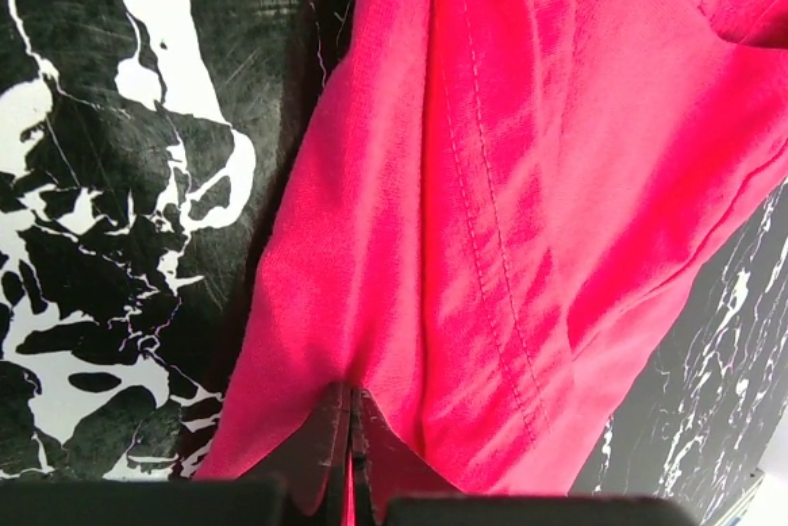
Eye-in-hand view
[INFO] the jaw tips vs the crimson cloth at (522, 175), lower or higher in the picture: lower
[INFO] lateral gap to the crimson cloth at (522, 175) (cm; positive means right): +4.2
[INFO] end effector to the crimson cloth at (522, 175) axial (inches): 1.2
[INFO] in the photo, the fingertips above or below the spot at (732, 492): above
